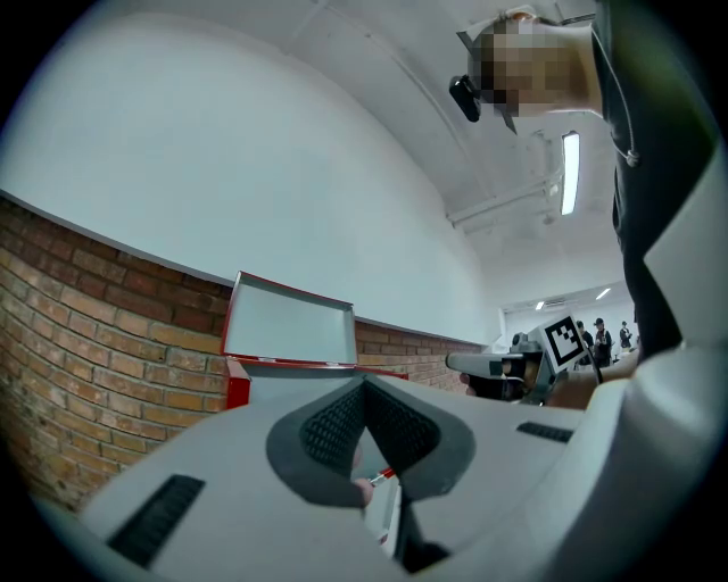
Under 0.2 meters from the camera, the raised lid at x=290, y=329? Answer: No.
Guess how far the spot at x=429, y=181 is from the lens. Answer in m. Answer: 1.74 meters.
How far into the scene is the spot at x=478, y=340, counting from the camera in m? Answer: 2.06 meters.
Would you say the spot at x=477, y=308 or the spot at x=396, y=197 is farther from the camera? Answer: The spot at x=477, y=308.
